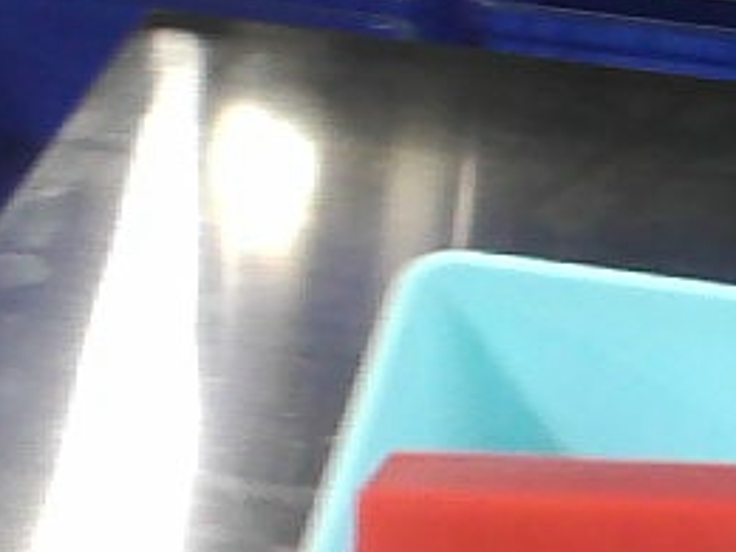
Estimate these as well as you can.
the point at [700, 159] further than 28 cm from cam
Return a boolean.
true
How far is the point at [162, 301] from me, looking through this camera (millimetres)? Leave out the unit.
495
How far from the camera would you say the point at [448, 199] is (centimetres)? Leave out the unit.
53
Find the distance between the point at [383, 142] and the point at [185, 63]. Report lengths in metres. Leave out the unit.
0.10
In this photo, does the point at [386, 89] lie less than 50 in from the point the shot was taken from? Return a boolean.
true
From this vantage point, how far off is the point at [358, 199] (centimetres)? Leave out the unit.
53
